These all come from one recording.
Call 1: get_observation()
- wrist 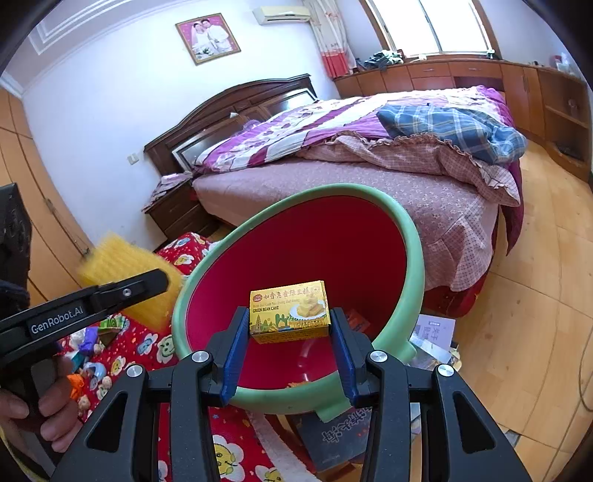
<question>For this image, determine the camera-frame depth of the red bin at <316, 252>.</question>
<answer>approximately 0.316 meters</answer>
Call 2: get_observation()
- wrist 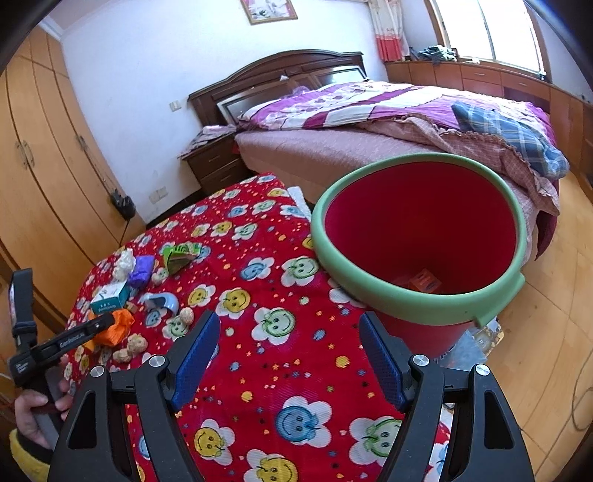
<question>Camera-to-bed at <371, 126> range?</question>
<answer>approximately 0.770 meters</answer>
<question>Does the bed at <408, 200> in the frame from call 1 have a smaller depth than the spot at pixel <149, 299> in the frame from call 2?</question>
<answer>no</answer>
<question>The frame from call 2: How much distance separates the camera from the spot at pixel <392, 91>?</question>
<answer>approximately 1.344 meters</answer>
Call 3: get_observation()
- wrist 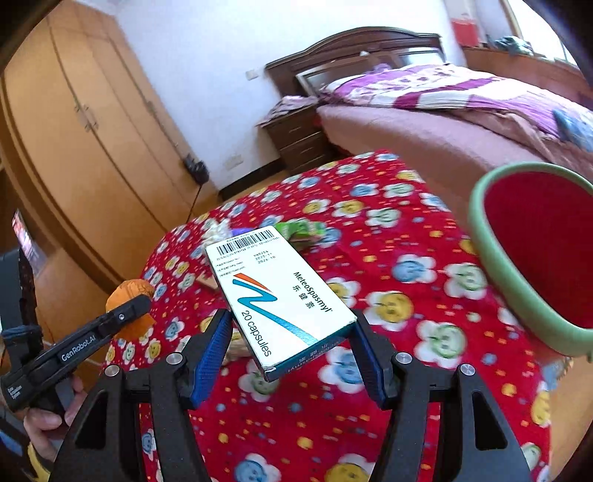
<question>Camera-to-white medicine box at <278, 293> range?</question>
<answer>approximately 0.111 meters</answer>
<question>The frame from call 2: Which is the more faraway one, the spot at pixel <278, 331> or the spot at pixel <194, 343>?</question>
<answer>the spot at pixel <278, 331></answer>
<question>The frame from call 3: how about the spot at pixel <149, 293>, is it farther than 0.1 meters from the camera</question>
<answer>yes</answer>
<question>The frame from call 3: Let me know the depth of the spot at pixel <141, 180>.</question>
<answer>approximately 0.848 meters</answer>
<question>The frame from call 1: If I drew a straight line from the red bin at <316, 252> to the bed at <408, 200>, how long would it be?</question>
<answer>approximately 0.239 meters</answer>
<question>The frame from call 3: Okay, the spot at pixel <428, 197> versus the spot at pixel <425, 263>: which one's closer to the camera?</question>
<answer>the spot at pixel <425, 263></answer>
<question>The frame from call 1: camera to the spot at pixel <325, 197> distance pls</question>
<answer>approximately 0.263 meters</answer>
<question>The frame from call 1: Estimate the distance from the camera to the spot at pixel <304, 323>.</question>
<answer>approximately 0.108 meters</answer>
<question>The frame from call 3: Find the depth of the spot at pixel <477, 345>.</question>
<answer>approximately 0.111 meters</answer>
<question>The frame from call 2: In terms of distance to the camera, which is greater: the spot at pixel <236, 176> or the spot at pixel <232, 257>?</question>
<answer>the spot at pixel <236, 176></answer>
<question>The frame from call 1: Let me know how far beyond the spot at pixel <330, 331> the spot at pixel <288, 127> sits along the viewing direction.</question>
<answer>approximately 1.460 meters</answer>
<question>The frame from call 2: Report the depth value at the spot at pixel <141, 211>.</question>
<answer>approximately 1.755 meters</answer>
